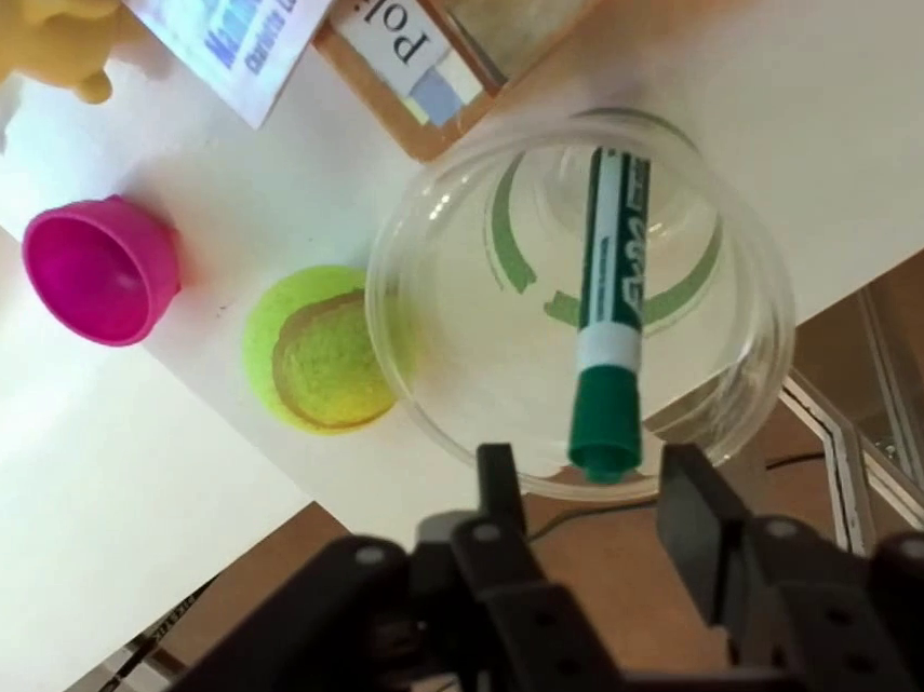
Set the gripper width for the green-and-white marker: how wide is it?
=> About 15 mm.
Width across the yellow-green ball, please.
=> About 45 mm.
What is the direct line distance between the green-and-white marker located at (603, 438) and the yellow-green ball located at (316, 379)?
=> About 123 mm.
